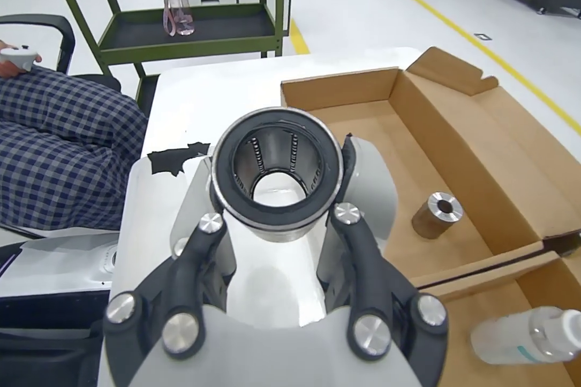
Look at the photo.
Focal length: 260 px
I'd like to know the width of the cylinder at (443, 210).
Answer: ~0.039 m.
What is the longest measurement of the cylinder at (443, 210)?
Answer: ~0.062 m.
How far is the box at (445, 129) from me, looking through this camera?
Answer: ~0.358 m.
